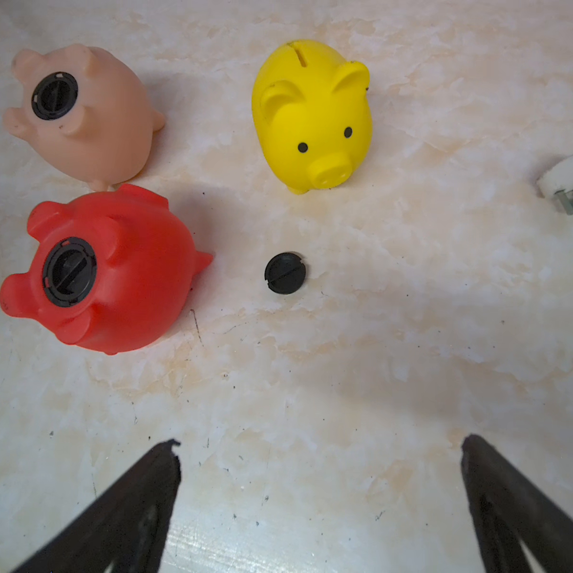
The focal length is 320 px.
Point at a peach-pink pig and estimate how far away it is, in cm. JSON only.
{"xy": [104, 143], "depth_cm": 28.6}
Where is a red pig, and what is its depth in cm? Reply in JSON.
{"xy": [154, 282], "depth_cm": 22.5}
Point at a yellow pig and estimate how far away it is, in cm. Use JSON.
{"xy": [313, 99], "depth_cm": 23.2}
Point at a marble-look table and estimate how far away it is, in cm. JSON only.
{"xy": [367, 386], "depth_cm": 25.6}
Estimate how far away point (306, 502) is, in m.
0.234
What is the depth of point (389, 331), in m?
0.269
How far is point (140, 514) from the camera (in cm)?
7.8
